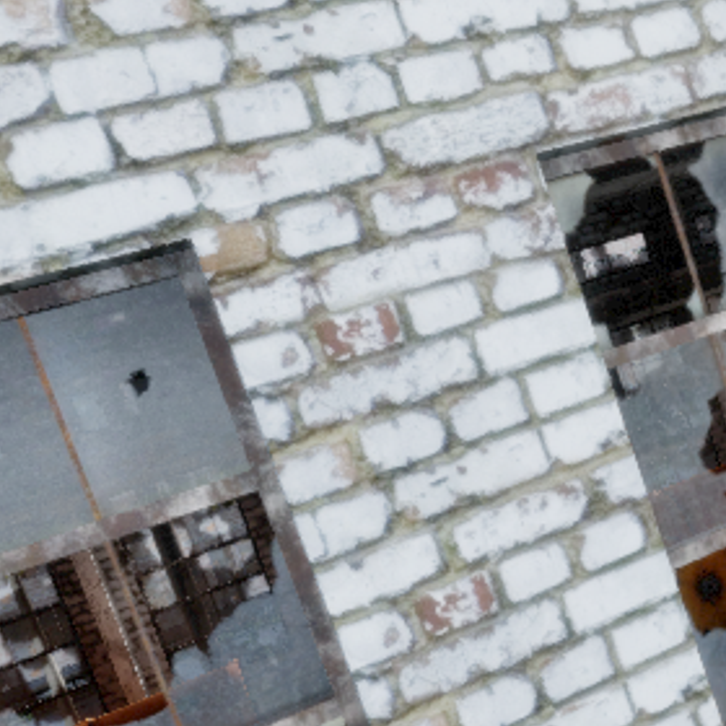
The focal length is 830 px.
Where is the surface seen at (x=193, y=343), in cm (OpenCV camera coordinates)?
(-401, -30, 2191)

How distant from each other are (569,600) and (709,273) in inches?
867

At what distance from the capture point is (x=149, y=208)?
12.1 feet

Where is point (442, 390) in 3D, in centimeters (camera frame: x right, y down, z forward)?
(37, 14, 373)

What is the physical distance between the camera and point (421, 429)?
369 cm

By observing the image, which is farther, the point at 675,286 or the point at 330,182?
the point at 675,286

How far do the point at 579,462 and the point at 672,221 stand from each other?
73.0ft

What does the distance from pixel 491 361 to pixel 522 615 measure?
118 centimetres

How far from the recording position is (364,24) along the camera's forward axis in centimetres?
395

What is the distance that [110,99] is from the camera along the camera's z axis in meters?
3.73

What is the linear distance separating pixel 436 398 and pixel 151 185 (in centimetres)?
144

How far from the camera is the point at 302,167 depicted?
3.80m

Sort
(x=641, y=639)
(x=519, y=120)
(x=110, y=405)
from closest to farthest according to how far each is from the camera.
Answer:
(x=641, y=639) < (x=519, y=120) < (x=110, y=405)

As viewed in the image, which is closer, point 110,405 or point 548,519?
point 548,519

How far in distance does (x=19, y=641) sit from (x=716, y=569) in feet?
191

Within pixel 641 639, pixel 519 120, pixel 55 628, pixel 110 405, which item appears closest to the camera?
pixel 641 639

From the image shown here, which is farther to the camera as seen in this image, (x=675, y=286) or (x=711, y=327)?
(x=675, y=286)

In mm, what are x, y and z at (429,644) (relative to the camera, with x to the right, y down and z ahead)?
(298, 1253, 3538)

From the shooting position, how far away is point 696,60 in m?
4.20

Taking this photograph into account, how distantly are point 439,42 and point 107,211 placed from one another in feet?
5.36

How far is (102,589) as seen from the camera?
19855 mm

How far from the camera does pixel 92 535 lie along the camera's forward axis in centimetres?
357

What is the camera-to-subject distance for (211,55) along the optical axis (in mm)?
3820
